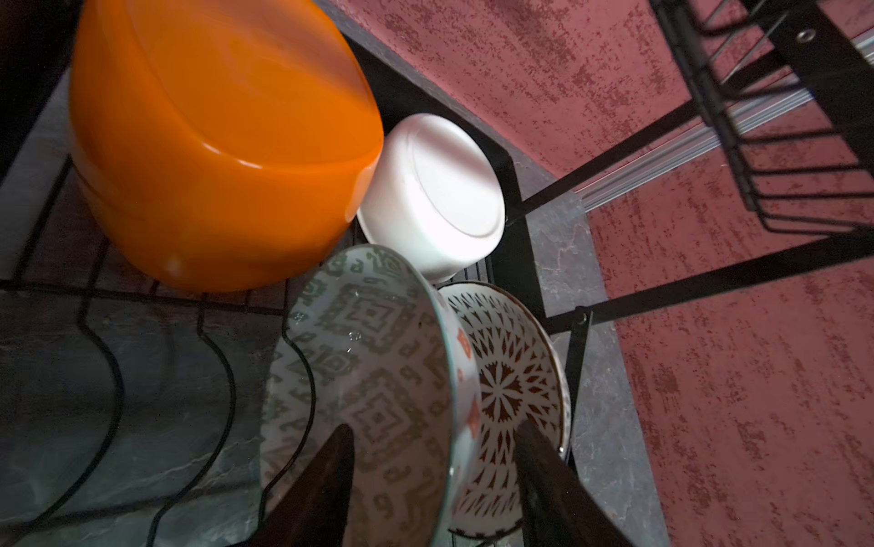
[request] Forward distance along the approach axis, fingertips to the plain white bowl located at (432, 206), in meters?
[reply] ~0.111 m
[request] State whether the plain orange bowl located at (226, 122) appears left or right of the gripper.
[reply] left
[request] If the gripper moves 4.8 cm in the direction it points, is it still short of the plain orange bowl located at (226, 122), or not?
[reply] nope
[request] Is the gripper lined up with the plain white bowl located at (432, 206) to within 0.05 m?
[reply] yep
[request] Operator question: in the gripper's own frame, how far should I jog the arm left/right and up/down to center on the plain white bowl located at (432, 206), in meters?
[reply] right 0.003 m, up 0.036 m
